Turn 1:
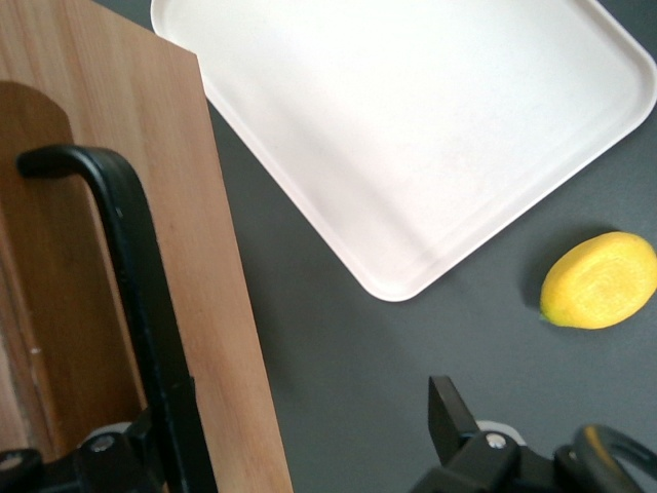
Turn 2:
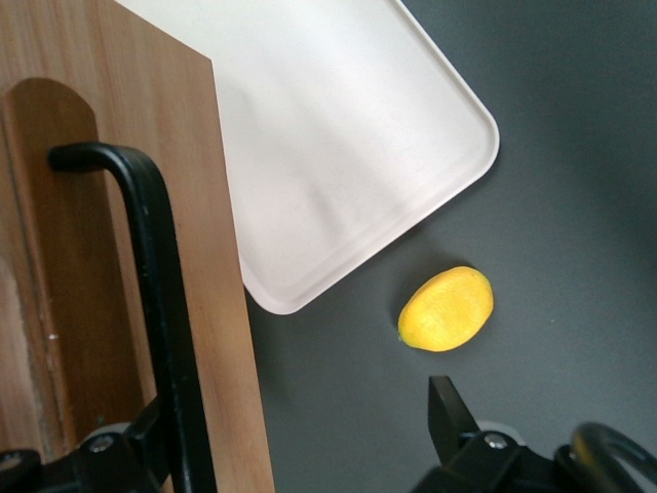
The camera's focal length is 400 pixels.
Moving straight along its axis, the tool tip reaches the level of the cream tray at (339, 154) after 21.7 centimetres.
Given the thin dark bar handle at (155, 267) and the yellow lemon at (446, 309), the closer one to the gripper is the thin dark bar handle.
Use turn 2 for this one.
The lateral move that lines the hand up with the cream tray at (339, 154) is 1.4 centimetres right.
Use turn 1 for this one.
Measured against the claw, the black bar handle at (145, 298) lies left.
